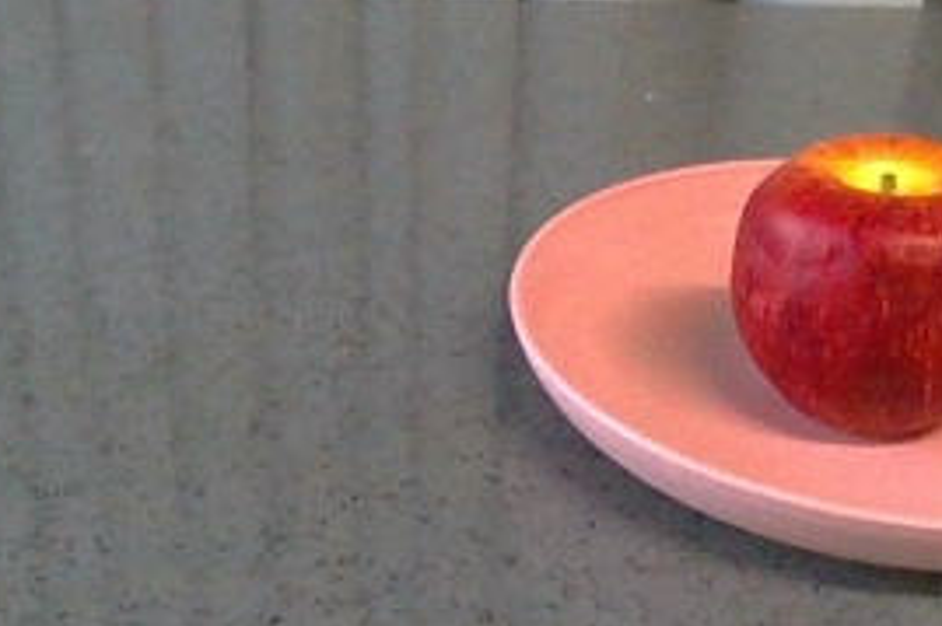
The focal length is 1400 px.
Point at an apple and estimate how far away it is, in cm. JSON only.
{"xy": [884, 250], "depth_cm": 30.7}
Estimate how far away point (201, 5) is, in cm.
70.7
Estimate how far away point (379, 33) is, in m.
0.671
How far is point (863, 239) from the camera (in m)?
0.309
